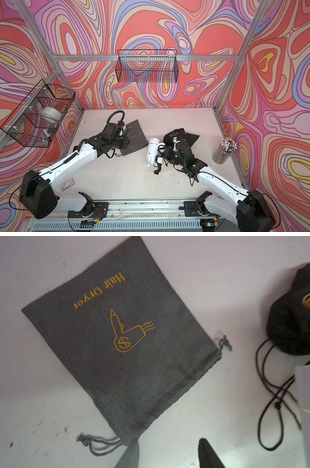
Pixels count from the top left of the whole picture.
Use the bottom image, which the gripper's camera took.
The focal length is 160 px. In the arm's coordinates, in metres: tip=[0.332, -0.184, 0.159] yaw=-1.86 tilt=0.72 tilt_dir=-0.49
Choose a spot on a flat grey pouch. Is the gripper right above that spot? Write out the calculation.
Flat grey pouch: pixel (123, 337)
Going straight down, the gripper lands at: (152, 418)
Offset right in the picture ≈ -0.050 m
Offset up in the picture ≈ 0.115 m
Picture right, in the arm's axes = (cos(yaw), sin(yaw)) = (cos(-1.86), sin(-1.86)) = (-0.285, -0.958)
Picture up, in the arm's axes = (-sin(yaw), cos(yaw)) = (0.958, -0.285)
Move = offset right × picture right + offset up × picture up = -0.050 × (-0.285, -0.958) + 0.115 × (0.958, -0.285) = (0.124, 0.015) m
Goal = tip + move = (0.332, -0.184) + (0.124, 0.015) = (0.456, -0.169) m
Distance to move = √(0.124² + 0.015²) = 0.125 m
Lined up (within 0.02 m)? 0.125 ≥ 0.02, so no
